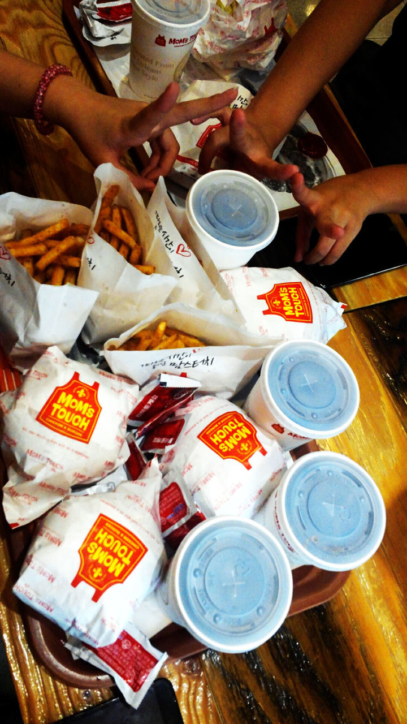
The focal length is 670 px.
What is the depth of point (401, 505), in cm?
64.0
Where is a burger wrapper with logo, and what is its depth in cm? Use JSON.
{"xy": [95, 560], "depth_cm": 47.3}
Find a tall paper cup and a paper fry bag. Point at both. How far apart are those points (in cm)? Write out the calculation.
Tall paper cup: pixel (228, 585), depth ≈ 47.8 cm
Paper fry bag: pixel (117, 271), depth ≈ 54.3 cm
Offset in the image plane ≈ 24.8 cm
Depth offset = 54.3 - 47.8 = 6.5 cm
Distance = √(offset in the image plane² + depth offset²) = √(24.8² + 6.5²) = 25.6 cm
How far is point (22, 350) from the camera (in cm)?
56.5
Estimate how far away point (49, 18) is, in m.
0.770
